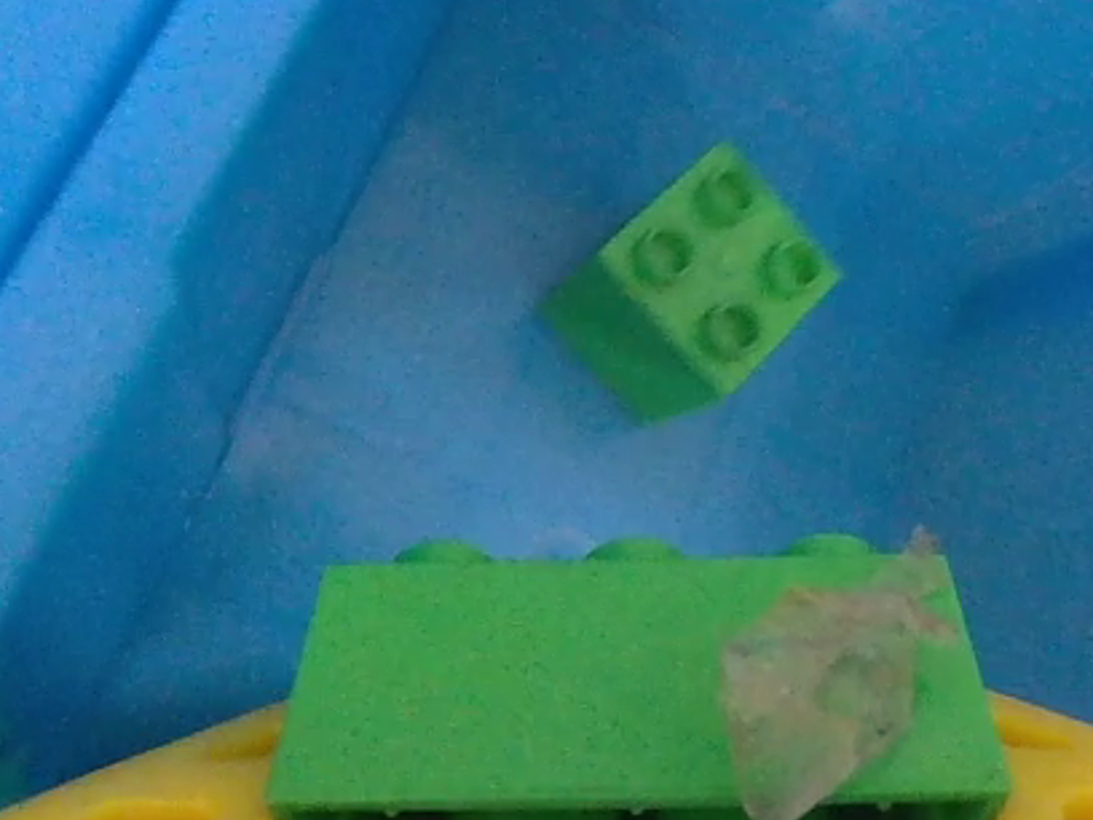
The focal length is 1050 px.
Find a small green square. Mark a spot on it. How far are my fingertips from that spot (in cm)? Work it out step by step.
Where the fingertips would meet: pixel (634, 748), depth ≈ 9.3 cm
Small green square: pixel (692, 277), depth ≈ 17.1 cm
Ahead = object depth - fingertip depth = 17.1 - 9.3 = 7.8 cm
Right of the fingertips ≈ 1.0 cm
Down from the fingertips ≈ -4.8 cm
Total distance = sqrt(ahead^2 + right^2 + down^2) = sqrt(7.8^2 + 1.0^2 + (-4.8)^2) = 9.2 cm
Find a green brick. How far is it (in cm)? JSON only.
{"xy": [630, 738], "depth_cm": 6.9}
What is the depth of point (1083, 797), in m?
0.071
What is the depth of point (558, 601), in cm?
7.7
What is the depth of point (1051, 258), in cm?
20.6
